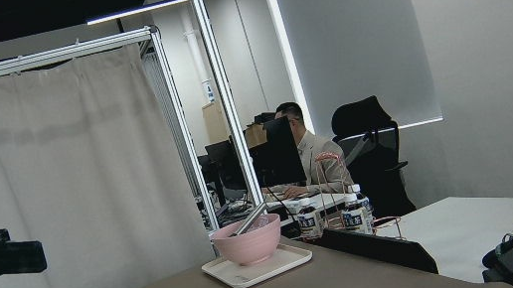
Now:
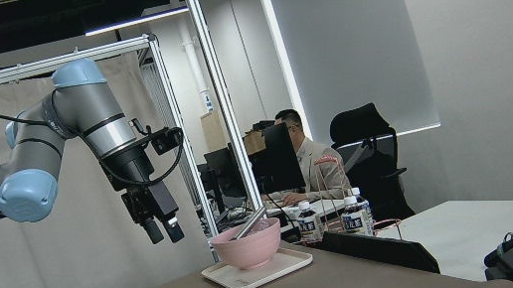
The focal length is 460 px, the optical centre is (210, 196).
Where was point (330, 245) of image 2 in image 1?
[330, 242]
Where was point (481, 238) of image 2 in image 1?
[480, 237]
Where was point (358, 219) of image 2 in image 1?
[358, 217]
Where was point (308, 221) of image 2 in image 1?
[308, 218]
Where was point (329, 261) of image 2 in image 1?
[328, 259]
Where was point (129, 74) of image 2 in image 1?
[131, 66]
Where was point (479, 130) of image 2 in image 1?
[481, 124]
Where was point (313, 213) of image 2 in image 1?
[313, 209]
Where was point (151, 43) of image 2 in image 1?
[153, 35]
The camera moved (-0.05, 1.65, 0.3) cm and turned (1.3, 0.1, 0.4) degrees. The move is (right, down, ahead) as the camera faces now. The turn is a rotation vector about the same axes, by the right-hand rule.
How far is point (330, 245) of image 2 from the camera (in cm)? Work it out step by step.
Match in image 1: (330, 242)
Lens distortion: small
Without the rotation = (330, 242) rotated by (-1.3, -0.1, -0.4) degrees = (330, 252)
Disparity in y = 252 - 245 = 7 px, too small to triangulate
Depth by eye ~ 114.9 cm
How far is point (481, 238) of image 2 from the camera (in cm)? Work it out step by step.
Match in image 1: (480, 237)
Lens distortion: small
Without the rotation = (480, 237) rotated by (-1.3, -0.1, -0.4) degrees = (480, 246)
Disparity in y = 246 - 238 = 8 px, too small to triangulate
Depth by eye ~ 116.6 cm
